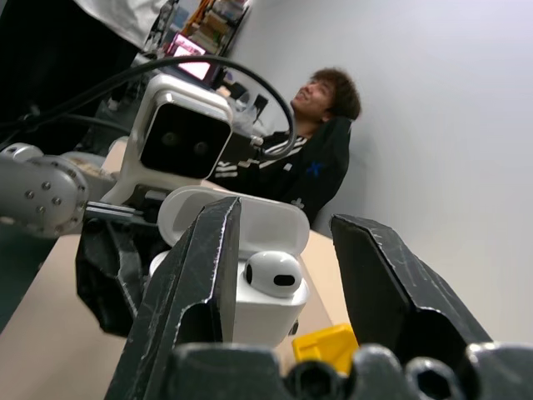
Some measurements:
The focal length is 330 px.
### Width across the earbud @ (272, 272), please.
The earbud @ (272, 272): about 0.7 inches.

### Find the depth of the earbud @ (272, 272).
The earbud @ (272, 272) sits about 4.2 inches away.

